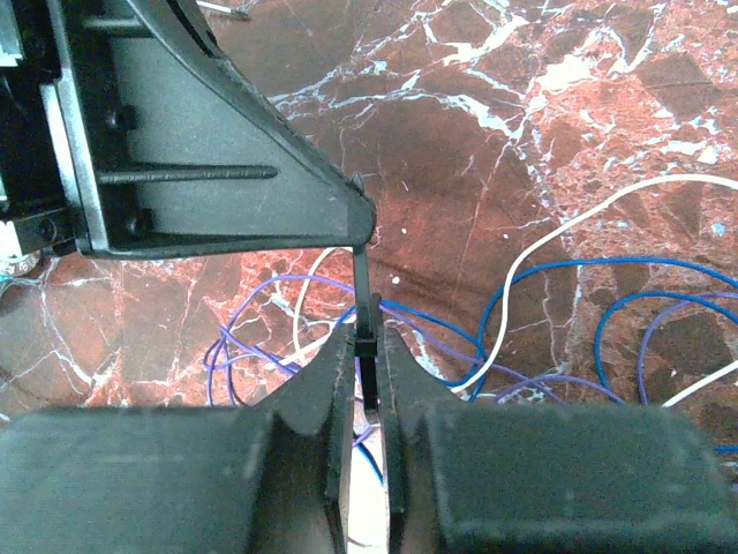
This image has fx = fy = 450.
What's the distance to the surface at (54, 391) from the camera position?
Somewhere near 305 mm.

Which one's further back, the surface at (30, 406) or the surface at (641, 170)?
The more distant is the surface at (30, 406).

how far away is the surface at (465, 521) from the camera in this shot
30 mm.

